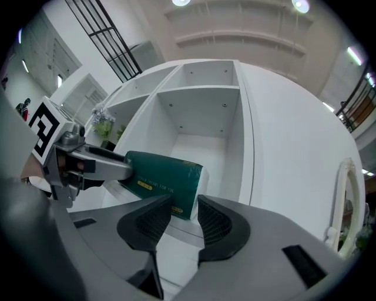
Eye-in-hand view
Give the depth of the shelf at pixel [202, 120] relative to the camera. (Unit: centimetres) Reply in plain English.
The z-distance from the camera to the shelf at pixel [202, 120] is 33.7 centimeters.
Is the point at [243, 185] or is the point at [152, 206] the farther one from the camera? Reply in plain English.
Of the point at [243, 185] and the point at [152, 206], the one farther from the camera is the point at [243, 185].
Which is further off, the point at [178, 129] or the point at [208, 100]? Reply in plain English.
Of the point at [178, 129] and the point at [208, 100], the camera is farther from the point at [178, 129].
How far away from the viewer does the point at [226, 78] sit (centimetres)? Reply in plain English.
From the lens, the point at [226, 78] is about 38.6 centimeters away.
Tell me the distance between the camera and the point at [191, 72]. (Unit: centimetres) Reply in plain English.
The scene depth at the point at [191, 72] is 41.5 centimeters.
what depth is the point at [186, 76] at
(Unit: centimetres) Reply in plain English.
The camera's distance to the point at [186, 76] comes out to 43.2 centimeters.
